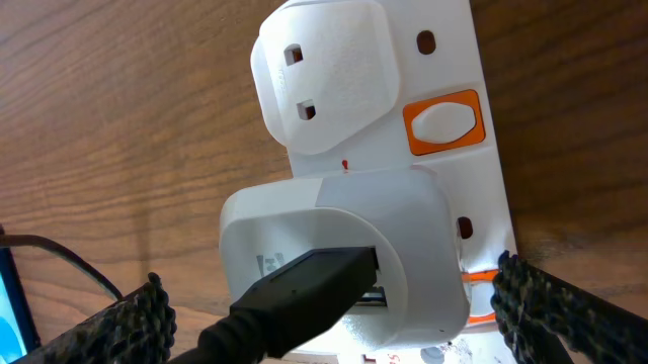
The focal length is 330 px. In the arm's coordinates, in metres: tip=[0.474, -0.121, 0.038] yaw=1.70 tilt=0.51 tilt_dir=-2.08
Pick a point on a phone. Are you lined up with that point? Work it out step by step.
Phone: pixel (18, 335)
Spot straight below the gripper: (368, 249)
Error right in the picture ≈ -0.303 m
Error up in the picture ≈ -0.123 m
Picture right, in the arm's axes = (cos(yaw), sin(yaw)) = (cos(1.70), sin(1.70)) = (-0.129, 0.992)
Picture up, in the arm's axes = (-sin(yaw), cos(yaw)) = (-0.992, -0.129)
Move = error right × picture right + error up × picture up = -0.303 × (-0.129, 0.992) + (-0.123) × (-0.992, -0.129) = (0.161, -0.285) m
New position = tip + move = (0.474, -0.121) + (0.161, -0.285) = (0.635, -0.406) m
Distance to move = √(0.161² + (-0.285)²) = 0.327 m
Lined up (within 0.02 m)? 0.327 ≥ 0.02, so no
